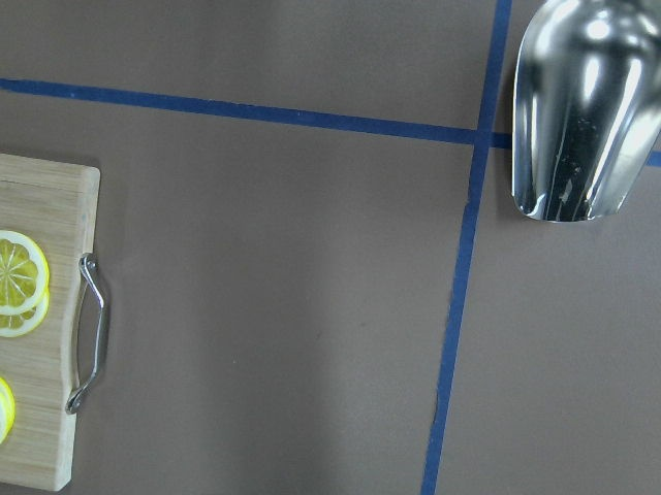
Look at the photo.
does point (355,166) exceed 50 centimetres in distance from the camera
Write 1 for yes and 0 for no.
0
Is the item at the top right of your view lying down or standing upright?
Lying down
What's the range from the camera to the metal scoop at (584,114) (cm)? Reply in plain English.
In camera coordinates, the metal scoop at (584,114) has a depth of 29.4 centimetres.
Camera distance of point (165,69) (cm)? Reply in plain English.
The distance from the camera to point (165,69) is 33.2 centimetres.
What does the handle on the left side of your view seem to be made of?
Shiny metal
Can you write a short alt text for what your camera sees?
A shiny metal scoop and a wooden board with lemon slices on it rest on a grey surface marked with blue lines.
